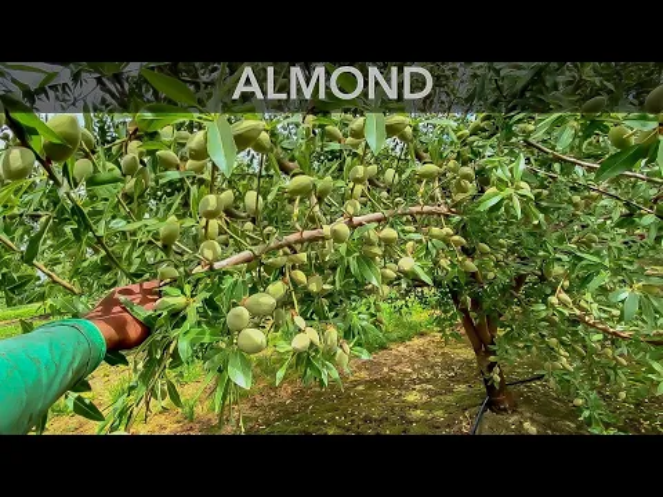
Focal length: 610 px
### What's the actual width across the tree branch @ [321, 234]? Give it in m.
Edge to edge, the tree branch @ [321, 234] spans 0.02 m.

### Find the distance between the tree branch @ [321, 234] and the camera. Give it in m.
The image puts the tree branch @ [321, 234] at a depth of 1.28 m.

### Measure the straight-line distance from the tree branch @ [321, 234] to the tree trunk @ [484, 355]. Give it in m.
Measured point to point, the tree branch @ [321, 234] and the tree trunk @ [484, 355] are 1.90 m apart.

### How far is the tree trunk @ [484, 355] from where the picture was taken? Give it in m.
The distance from the camera to the tree trunk @ [484, 355] is 2.94 m.

